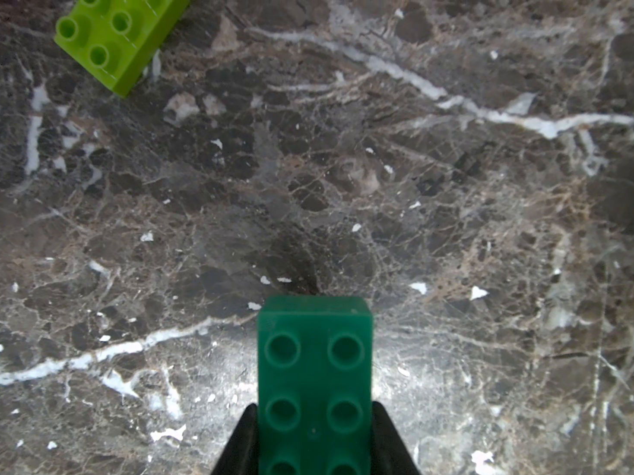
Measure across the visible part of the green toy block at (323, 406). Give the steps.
True size ≈ 3.0 cm
Opposite edges: (258, 406), (371, 406)
Apparent size = 371 - 258 = 113 px
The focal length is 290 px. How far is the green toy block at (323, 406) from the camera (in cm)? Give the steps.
Depth = focal length * true size / apparent size = 290 * 3.0 / 113 = 7.7 cm
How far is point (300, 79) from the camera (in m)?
0.13
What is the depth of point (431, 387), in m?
0.14
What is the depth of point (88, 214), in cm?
14.0
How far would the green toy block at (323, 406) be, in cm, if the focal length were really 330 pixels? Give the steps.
Depth = focal length * true size / apparent size = 330 * 3.0 / 113 = 8.8 cm
